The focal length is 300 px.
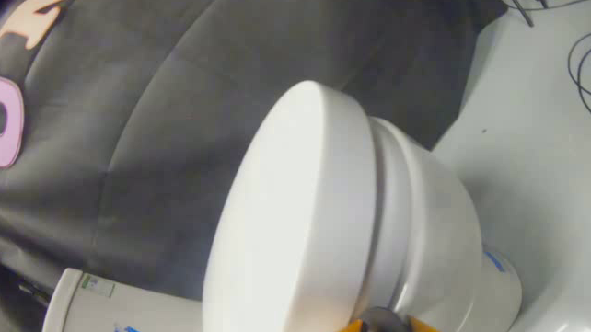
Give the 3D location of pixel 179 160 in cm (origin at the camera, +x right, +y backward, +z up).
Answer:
(-21.9, -53.7, 1.9)

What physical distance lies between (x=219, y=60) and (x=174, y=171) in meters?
0.237

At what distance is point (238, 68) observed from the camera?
501mm

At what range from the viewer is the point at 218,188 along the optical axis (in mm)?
570

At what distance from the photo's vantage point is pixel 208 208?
0.582 metres

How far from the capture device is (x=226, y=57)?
49.0cm

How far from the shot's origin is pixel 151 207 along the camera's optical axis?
55.8 cm

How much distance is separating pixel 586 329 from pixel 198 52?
701mm

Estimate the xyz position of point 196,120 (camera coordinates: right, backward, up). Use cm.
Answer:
(-18.0, -51.7, 9.7)

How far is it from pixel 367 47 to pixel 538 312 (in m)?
0.564

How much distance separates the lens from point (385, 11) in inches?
20.16

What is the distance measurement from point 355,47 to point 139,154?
17.76 inches

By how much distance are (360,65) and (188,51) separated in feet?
1.038

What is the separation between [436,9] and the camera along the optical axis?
0.534 meters

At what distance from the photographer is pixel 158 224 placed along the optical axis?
0.572 meters

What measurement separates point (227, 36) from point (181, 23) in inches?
3.82

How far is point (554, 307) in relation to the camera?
0.201m

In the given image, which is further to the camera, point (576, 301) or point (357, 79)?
point (357, 79)

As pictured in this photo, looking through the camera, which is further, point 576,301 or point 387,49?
point 387,49

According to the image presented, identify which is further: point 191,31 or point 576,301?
point 191,31

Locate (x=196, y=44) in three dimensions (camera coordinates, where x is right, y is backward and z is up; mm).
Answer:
(-187, -471, 243)
